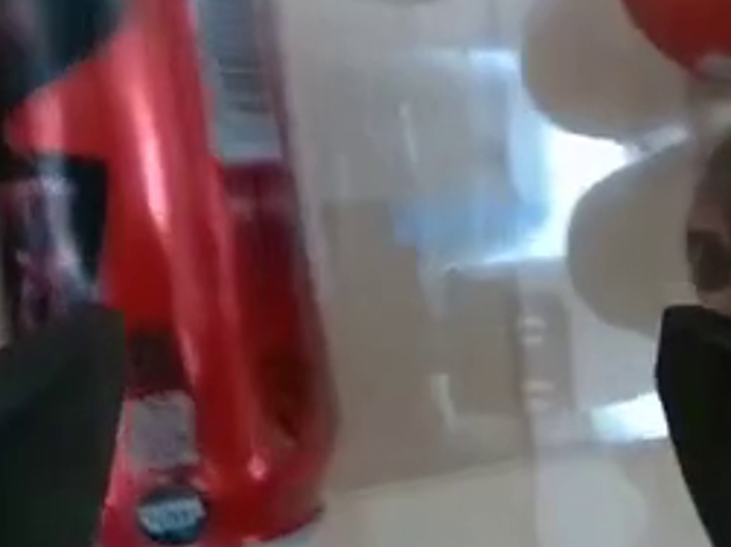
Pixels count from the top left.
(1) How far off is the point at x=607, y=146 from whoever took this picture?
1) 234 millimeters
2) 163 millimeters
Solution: 1
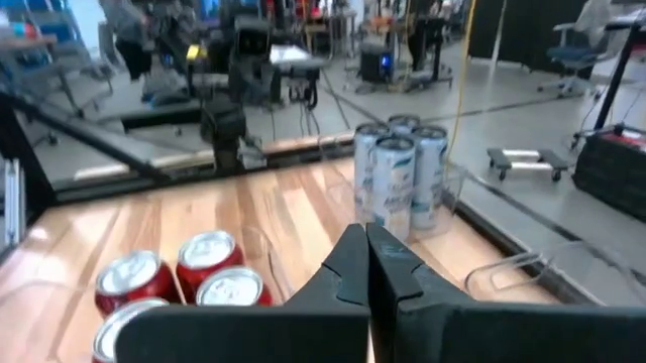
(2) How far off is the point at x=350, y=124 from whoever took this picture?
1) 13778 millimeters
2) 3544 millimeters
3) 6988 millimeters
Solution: 2
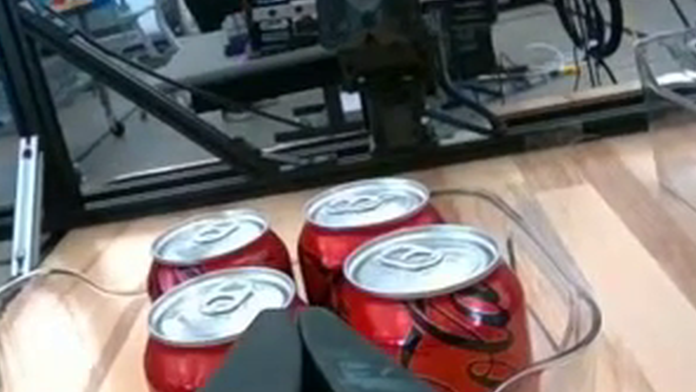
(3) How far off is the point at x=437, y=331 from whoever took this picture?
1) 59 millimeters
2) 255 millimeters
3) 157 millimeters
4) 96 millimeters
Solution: 2
